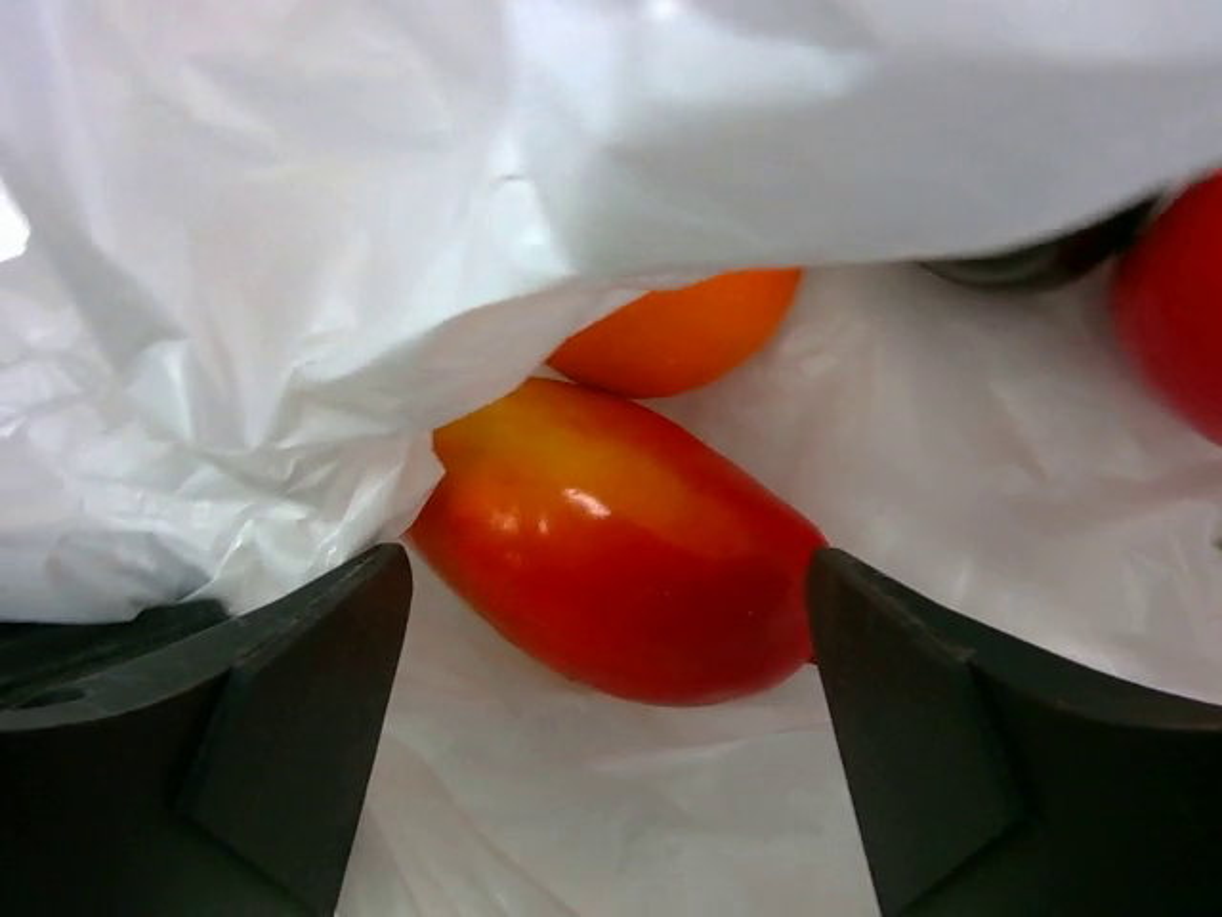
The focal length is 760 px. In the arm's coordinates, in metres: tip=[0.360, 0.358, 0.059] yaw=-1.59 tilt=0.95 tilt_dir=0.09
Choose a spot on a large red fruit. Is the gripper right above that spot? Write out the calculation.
Large red fruit: at (604, 539)
Spot straight below the gripper: (606, 560)
Error right in the image ~ 0.000 m
Error up in the image ~ 0.004 m
Image right, in the arm's axes = (cos(yaw), sin(yaw)) = (cos(-1.59), sin(-1.59)) = (-0.019, -1.000)
Image up, in the arm's axes = (-sin(yaw), cos(yaw)) = (1.000, -0.019)
Move = error right * image right + error up * image up = 0.000 * (-0.019, -1.000) + 0.004 * (1.000, -0.019) = (0.004, 0.000) m
New position = tip + move = (0.360, 0.358) + (0.004, 0.000) = (0.364, 0.358) m
Length of the move = sqrt(0.004**2 + 0.000**2) = 0.004 m
Lined up (within 0.02 m)? 0.004 < 0.02, so yes
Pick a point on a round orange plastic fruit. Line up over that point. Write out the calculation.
Round orange plastic fruit: at (673, 342)
Spot straight below the gripper: (606, 560)
Error right in the image ~ 0.013 m
Error up in the image ~ 0.047 m
Image right, in the arm's axes = (cos(yaw), sin(yaw)) = (cos(-1.59), sin(-1.59)) = (-0.019, -1.000)
Image up, in the arm's axes = (-sin(yaw), cos(yaw)) = (1.000, -0.019)
Move = error right * image right + error up * image up = 0.013 * (-0.019, -1.000) + 0.047 * (1.000, -0.019) = (0.047, -0.014) m
New position = tip + move = (0.360, 0.358) + (0.047, -0.014) = (0.407, 0.344) m
Length of the move = sqrt(0.047**2 + (-0.014)**2) = 0.049 m
Already lined up (within 0.02 m)? 0.049 >= 0.02, so no
